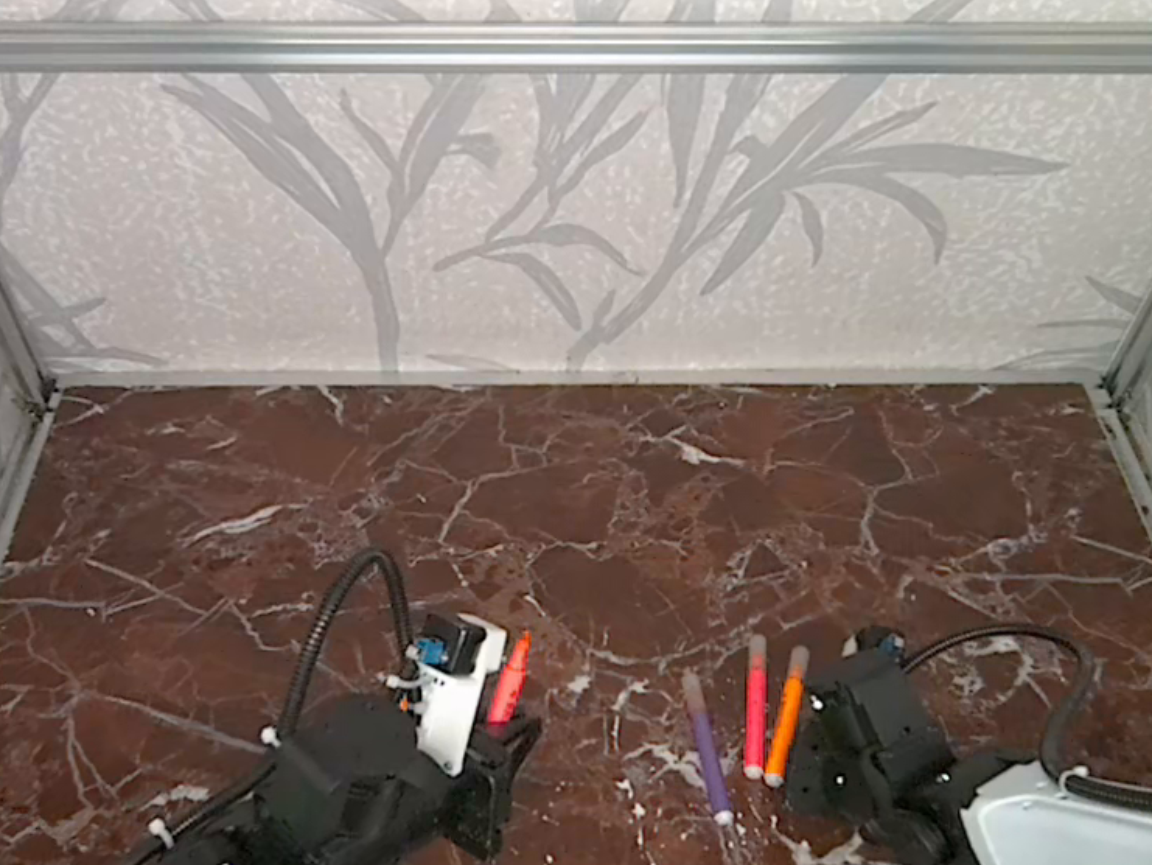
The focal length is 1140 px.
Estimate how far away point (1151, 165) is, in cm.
108.5
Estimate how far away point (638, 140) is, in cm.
106.4
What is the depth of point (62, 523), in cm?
112.5
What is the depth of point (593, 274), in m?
1.178
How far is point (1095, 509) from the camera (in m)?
1.132
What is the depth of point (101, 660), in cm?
102.2
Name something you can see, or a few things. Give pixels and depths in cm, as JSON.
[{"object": "aluminium frame crossbar", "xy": [431, 49], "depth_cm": 97.5}]
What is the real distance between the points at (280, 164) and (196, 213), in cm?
10.8
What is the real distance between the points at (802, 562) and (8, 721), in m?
0.728
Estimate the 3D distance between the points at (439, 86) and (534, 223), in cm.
17.2
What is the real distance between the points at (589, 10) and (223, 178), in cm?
37.8
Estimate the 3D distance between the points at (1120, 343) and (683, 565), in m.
0.567
